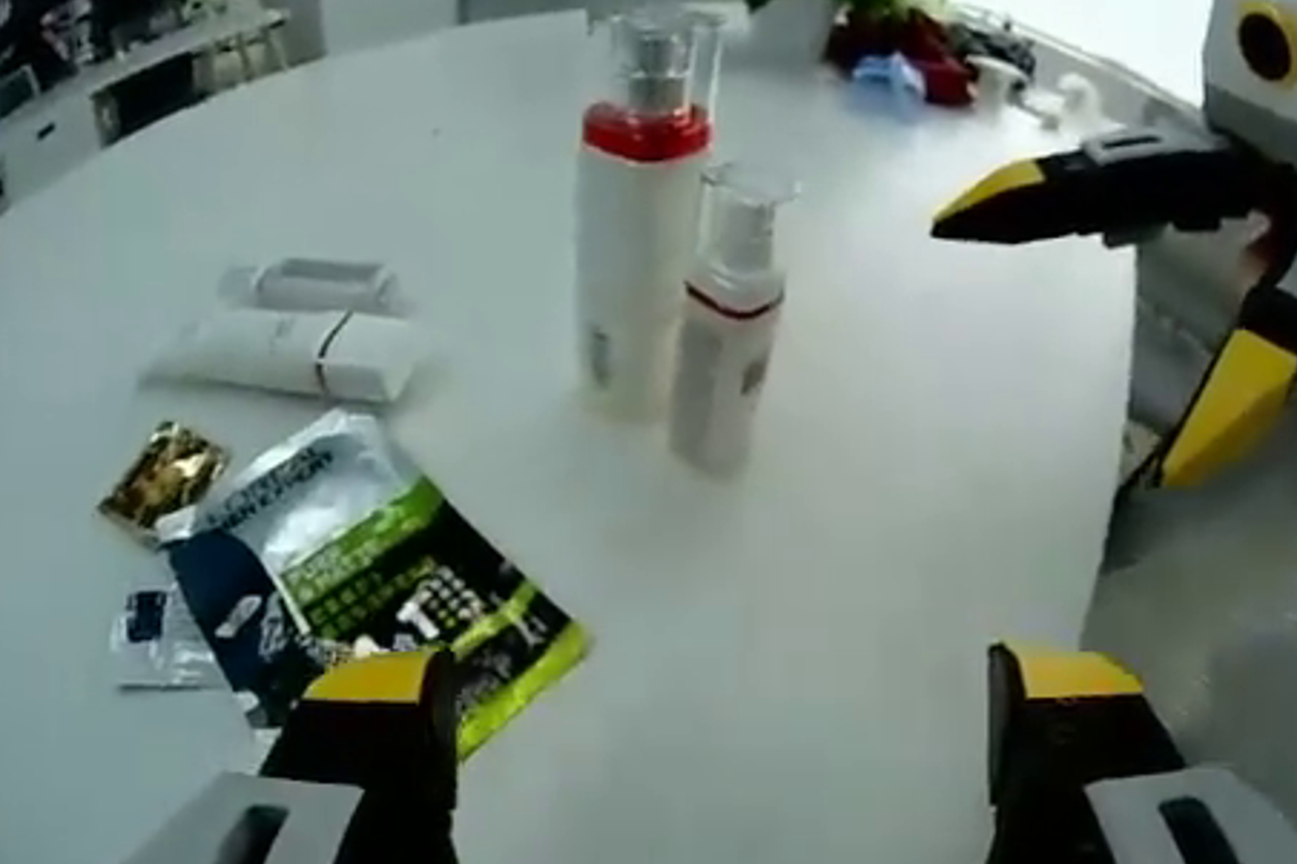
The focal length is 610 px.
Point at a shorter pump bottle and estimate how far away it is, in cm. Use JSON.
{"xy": [733, 291], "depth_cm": 19.0}
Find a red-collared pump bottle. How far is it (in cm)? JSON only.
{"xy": [649, 130], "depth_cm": 18.4}
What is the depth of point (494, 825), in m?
0.139
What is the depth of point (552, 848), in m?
0.137
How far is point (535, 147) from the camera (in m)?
0.483
